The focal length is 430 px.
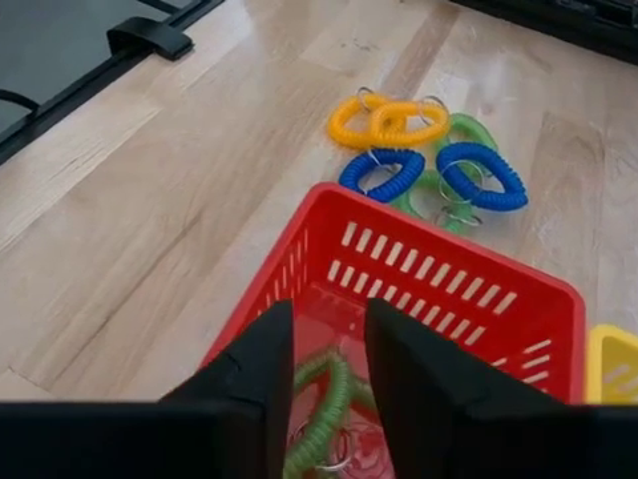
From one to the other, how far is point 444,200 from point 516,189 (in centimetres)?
4.0

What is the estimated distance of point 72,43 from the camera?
1.615 metres

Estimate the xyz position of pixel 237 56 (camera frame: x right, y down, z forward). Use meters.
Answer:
(-0.060, -0.134, 0.313)

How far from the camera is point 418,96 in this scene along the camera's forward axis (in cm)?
32.0

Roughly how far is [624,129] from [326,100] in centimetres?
22.7

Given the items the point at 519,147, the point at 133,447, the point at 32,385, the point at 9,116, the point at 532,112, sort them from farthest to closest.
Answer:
the point at 532,112 > the point at 519,147 > the point at 9,116 > the point at 32,385 > the point at 133,447

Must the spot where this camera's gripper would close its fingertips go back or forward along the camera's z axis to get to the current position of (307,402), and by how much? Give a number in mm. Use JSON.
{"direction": "forward", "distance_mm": 66}

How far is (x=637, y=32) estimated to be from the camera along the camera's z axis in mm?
393

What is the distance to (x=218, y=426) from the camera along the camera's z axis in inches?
1.48

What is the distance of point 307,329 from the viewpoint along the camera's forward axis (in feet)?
0.637

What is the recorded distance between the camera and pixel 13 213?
20.3 cm

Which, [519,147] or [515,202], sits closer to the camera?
[515,202]

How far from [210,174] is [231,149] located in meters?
0.024

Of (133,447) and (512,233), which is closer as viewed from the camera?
(133,447)

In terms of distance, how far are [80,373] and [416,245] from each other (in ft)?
0.478

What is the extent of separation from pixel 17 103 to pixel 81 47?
1695 millimetres

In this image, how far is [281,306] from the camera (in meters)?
0.099

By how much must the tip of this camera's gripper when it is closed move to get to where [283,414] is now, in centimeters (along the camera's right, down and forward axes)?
(-0.9, 1.3, -3.0)

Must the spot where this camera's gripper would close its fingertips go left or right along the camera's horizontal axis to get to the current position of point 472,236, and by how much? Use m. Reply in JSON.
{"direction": "right", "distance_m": 0.083}

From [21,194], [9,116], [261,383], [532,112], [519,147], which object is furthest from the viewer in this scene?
[532,112]

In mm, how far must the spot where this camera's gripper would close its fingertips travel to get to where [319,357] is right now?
73

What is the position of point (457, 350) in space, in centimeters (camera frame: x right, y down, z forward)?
(2.4, 1.9, 7.6)

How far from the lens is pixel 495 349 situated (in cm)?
18.9

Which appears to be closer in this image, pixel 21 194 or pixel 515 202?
pixel 21 194

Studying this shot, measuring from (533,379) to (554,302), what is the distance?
3.0 cm

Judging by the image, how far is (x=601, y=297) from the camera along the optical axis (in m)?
0.240

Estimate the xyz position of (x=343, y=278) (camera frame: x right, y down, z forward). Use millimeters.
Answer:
(11, 19, 206)
